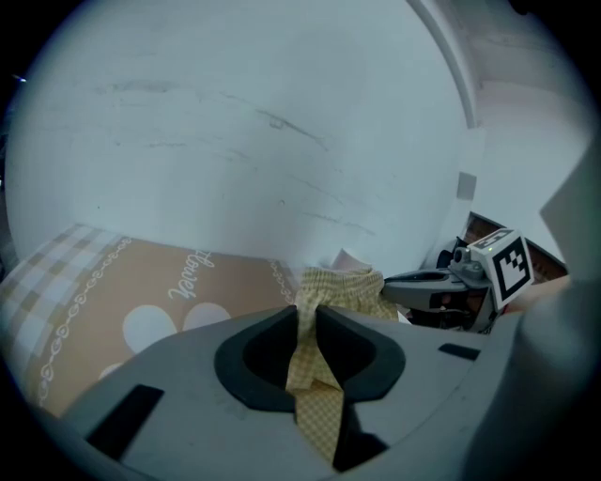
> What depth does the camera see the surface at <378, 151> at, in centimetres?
around 33cm
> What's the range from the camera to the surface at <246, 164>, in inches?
around 9in
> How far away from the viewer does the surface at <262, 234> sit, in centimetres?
around 30cm
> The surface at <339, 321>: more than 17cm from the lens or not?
no
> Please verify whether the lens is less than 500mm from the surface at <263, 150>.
yes
